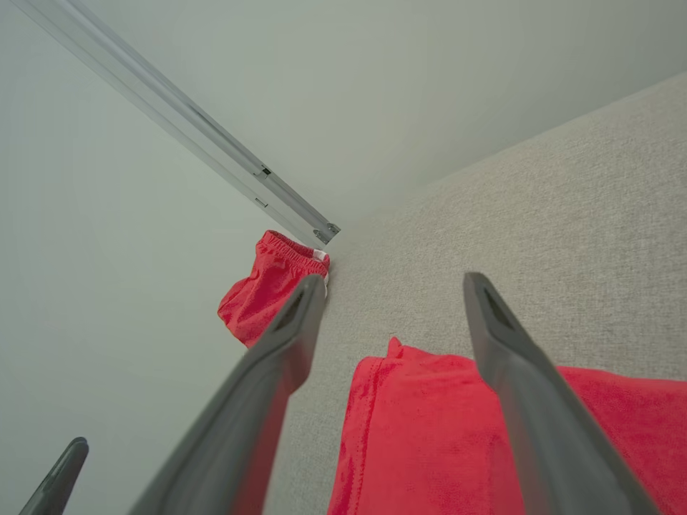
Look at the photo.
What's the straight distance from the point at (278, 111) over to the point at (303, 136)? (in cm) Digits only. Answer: 8.1
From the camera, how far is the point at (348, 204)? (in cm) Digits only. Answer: 104.3
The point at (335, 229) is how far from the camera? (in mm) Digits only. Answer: 1166
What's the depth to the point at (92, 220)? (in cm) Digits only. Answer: 78.1
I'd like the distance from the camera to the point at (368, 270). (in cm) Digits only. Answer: 42.6
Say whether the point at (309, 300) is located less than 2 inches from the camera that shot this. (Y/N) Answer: N
